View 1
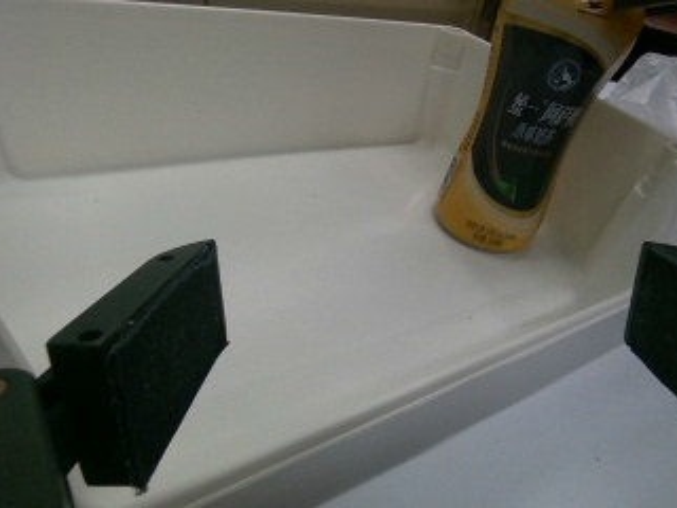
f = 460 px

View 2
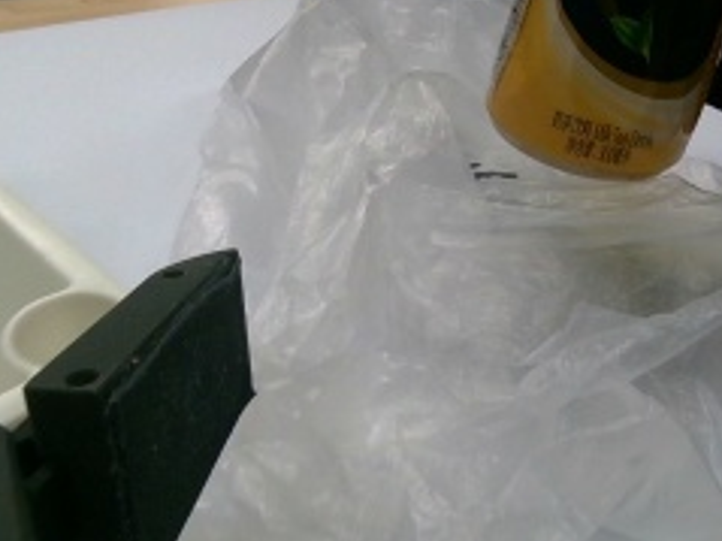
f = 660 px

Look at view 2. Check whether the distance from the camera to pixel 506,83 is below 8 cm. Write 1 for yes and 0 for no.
0
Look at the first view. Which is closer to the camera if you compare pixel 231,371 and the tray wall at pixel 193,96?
pixel 231,371
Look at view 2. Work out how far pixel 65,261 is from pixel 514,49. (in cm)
12.1 cm
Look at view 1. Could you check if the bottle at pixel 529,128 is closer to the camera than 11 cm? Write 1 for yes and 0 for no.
0
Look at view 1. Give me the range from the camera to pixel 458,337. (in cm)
19.8 cm
